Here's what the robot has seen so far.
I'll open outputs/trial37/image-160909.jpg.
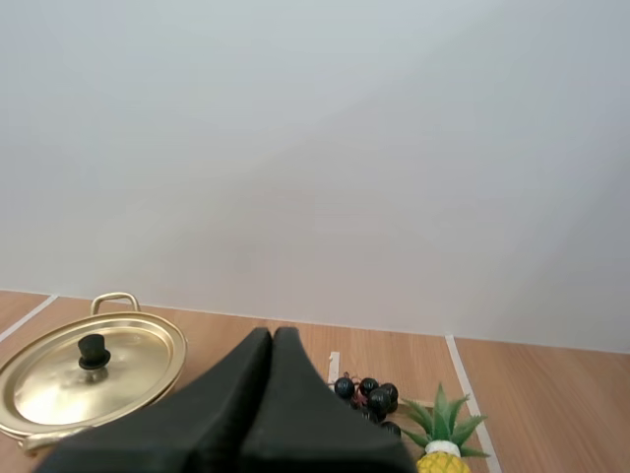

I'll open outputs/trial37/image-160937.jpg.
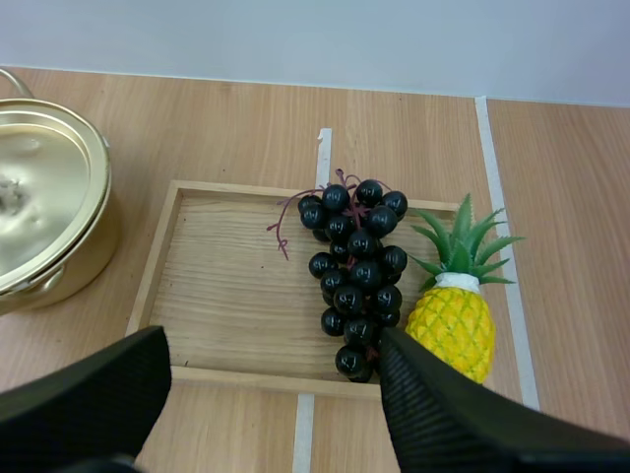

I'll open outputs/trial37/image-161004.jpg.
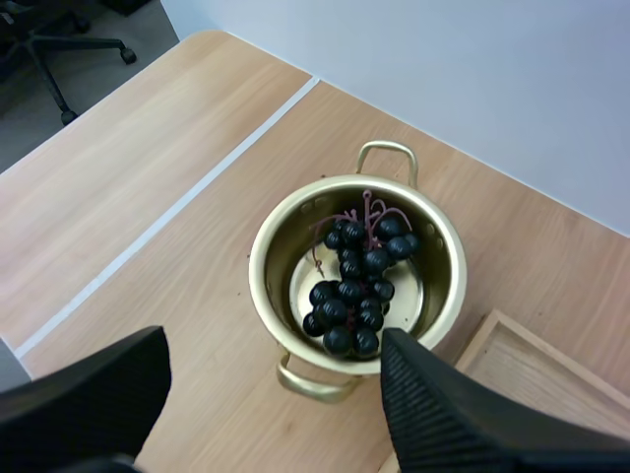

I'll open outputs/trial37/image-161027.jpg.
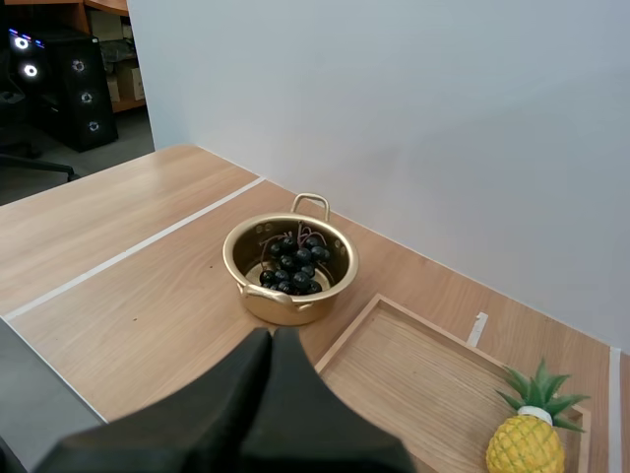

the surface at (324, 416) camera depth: 2.5 in
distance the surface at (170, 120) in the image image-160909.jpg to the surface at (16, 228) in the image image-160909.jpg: 12.3 in
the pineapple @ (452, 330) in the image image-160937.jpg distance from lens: 9.2 in
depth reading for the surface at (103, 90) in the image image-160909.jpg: 17.6 in
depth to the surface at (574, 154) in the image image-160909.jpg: 17.0 in
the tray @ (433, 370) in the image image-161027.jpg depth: 17.1 in
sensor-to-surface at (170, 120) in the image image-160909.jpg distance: 18.0 in
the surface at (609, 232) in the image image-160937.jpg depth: 13.5 in
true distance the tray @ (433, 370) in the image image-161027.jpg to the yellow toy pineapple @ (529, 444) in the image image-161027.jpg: 5.0 in
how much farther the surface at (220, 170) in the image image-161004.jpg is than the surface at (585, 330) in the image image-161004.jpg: 4.6 in
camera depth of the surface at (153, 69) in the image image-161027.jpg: 30.4 in
